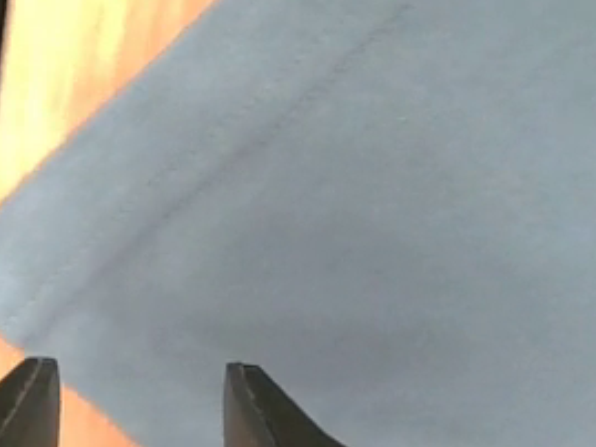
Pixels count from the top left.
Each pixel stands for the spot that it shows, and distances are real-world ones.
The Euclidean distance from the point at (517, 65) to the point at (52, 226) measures 3.5 inches.
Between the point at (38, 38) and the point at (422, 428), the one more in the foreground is the point at (38, 38).
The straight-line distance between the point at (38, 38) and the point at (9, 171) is 1.0 inches.
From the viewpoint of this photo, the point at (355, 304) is 6.8 inches away.
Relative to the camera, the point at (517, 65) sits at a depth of 6.3 inches.
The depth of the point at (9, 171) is 6.2 inches.
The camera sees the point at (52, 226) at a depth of 6.4 inches.
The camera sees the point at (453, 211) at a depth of 6.6 inches.
